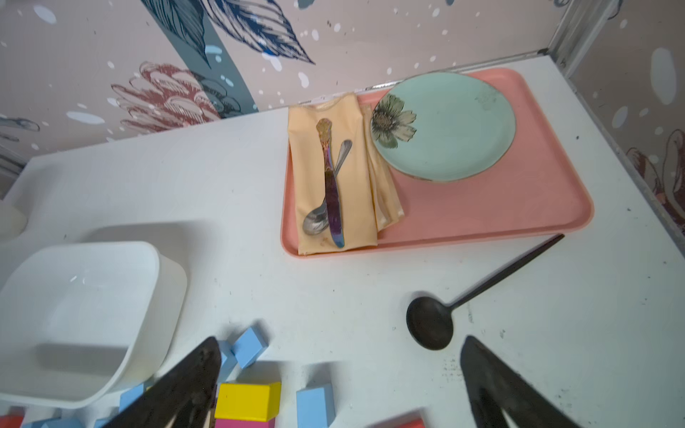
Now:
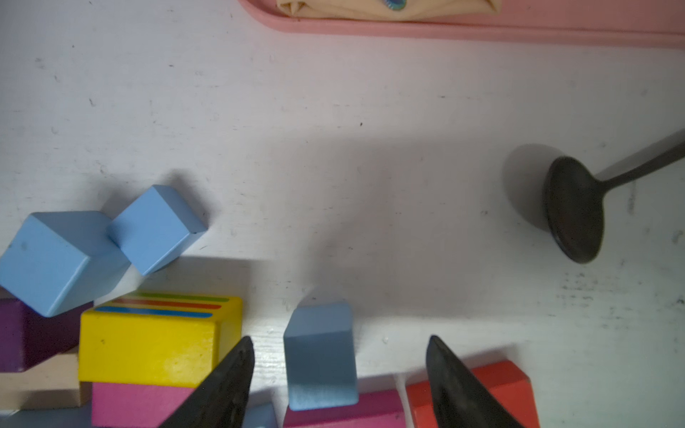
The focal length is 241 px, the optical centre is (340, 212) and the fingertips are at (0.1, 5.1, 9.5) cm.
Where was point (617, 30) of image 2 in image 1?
[439, 238]
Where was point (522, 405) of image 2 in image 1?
out of view
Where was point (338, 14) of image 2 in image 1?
[318, 252]
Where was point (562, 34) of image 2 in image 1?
[412, 245]
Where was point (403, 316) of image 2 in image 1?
[359, 391]
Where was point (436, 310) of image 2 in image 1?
[376, 386]
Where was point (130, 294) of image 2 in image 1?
[234, 379]
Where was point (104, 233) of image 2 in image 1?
[229, 349]
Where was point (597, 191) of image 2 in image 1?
[446, 311]
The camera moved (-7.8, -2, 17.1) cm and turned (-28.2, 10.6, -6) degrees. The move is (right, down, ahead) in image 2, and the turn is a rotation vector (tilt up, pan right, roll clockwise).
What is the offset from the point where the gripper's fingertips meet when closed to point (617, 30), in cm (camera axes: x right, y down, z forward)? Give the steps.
Same point in image 1: (439, 238)
Lens distortion: small
With the camera's turn undone = (439, 238) rotated by (28.2, -10.6, 6) degrees = (397, 125)
Parallax in x = 397 - 617 = -220 px
Pixels from centre = 397 - 340 = 57 px
Depth = (focal length * move right - pixels from centre * move ahead) / parallax = (241 * (-7.8) - 57 * 17.1) / (-220) = (-1879.8 - 974.7) / (-220) = -2854.5 / (-220) = 13.0 cm
Right of the camera ~ 15.0 cm
Down from the camera ~ -9.2 cm
Offset = (right, down, depth) - fingertips = (15.0, -9.2, 13.0) - (0.1, 5.1, 9.5) = (14.9, -14.3, 3.5) cm
Would closing now pinch that exact spot? no
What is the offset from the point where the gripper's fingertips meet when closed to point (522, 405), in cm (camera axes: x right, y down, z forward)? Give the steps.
Same point in image 1: out of view, so can't triangulate
Depth ~ 11.7 cm
Right of the camera ~ 8.9 cm
Down from the camera ~ 8.8 cm
Offset = (right, down, depth) - fingertips = (8.9, 8.8, 11.7) - (0.1, 5.1, 9.5) = (8.8, 3.7, 2.2) cm
Would closing now pinch that exact spot? no
